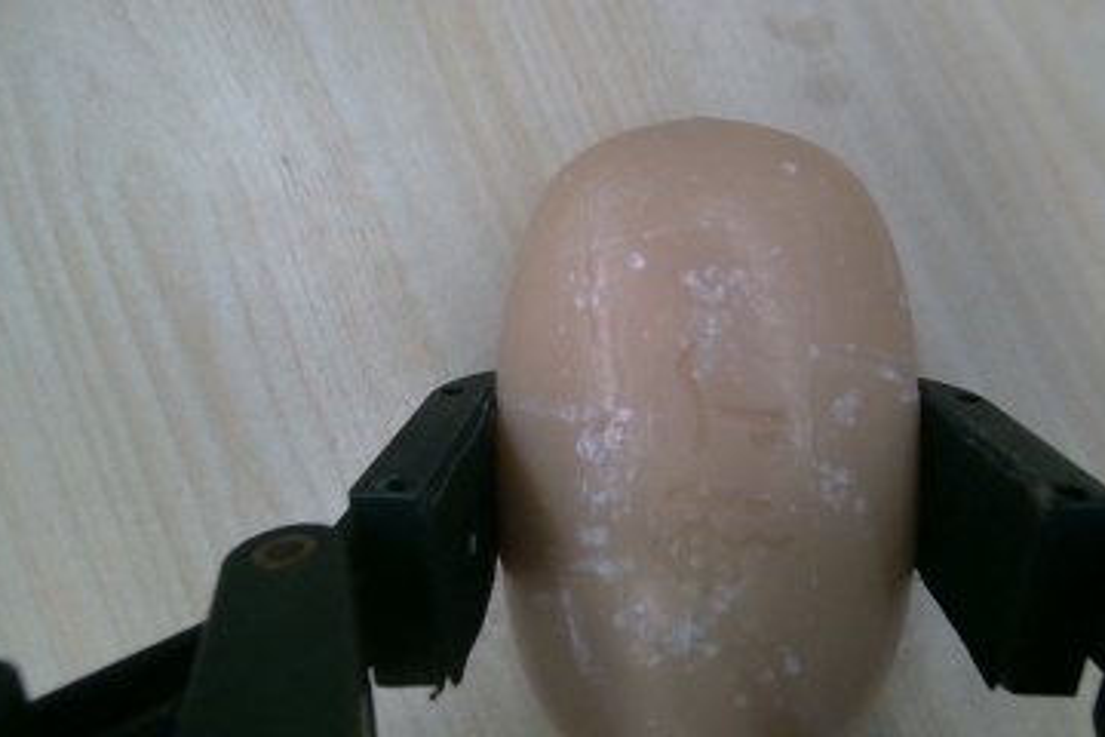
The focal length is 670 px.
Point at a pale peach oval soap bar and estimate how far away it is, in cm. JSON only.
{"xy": [710, 413], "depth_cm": 6.9}
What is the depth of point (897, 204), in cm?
11.8
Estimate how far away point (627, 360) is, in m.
0.07
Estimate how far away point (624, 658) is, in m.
0.07
